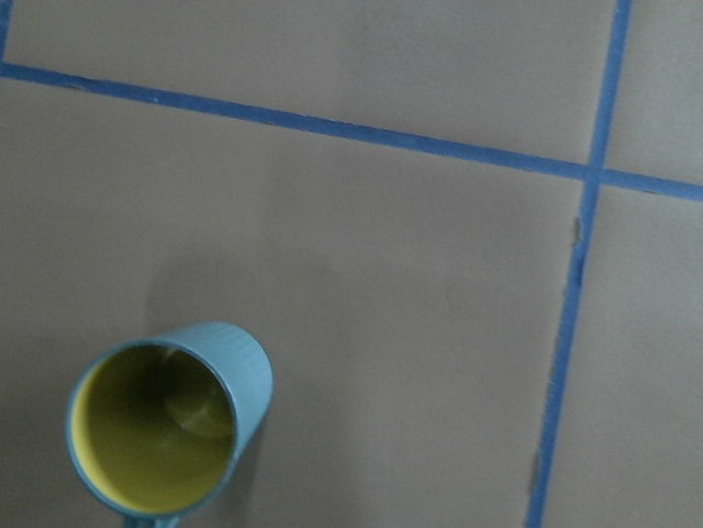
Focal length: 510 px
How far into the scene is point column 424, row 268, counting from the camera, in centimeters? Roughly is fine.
33cm
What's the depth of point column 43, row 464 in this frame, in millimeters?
334mm
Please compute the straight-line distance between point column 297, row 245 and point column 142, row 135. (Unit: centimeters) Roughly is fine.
13cm
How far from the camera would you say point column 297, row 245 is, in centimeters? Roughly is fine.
33cm
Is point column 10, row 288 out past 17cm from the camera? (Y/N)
Y
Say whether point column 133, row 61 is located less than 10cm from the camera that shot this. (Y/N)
N
